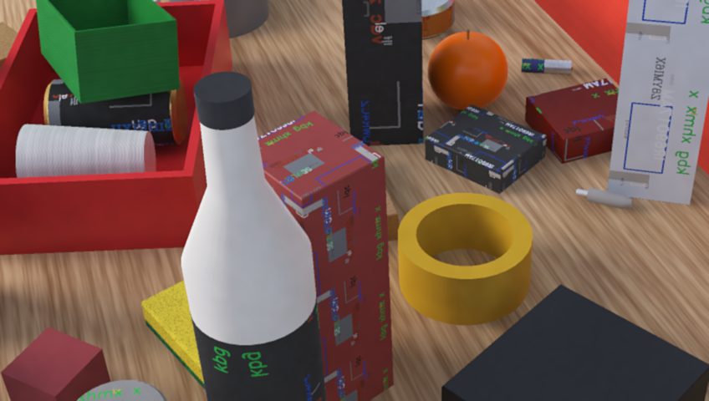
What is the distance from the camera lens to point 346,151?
0.688 m

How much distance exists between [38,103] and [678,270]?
2.120 ft

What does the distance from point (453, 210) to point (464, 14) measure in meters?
0.403

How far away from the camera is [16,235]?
935 millimetres

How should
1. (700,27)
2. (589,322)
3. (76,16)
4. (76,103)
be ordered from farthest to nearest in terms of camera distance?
(76,16) → (76,103) → (700,27) → (589,322)

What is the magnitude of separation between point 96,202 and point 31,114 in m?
0.237

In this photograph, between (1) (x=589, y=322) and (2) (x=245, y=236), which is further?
(1) (x=589, y=322)

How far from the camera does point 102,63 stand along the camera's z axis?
96.4 centimetres

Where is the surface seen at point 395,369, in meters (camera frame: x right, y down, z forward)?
(0.031, 0.125, 0.822)

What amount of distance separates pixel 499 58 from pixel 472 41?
1.17 inches

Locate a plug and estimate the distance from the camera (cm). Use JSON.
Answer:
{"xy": [606, 198], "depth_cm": 95.3}

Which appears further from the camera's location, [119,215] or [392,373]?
[119,215]

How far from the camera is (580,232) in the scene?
0.935 m

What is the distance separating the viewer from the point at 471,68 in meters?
1.038

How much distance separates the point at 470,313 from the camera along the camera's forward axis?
0.847 metres

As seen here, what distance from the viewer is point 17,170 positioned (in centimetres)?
94.7

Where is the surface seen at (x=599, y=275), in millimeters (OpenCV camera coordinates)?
(196, 60, 892)

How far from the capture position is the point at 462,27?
121.6 cm
